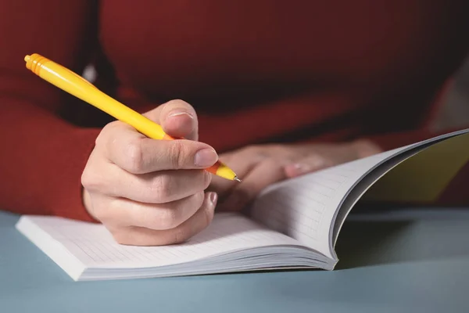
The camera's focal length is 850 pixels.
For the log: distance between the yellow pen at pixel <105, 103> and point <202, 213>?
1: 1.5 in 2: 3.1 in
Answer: 2
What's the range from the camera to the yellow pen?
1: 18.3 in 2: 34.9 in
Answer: 1
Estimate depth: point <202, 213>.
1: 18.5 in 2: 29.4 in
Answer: 1
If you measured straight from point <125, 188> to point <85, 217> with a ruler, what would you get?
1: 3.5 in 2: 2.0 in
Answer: 1
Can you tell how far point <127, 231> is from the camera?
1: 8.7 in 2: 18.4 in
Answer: 2
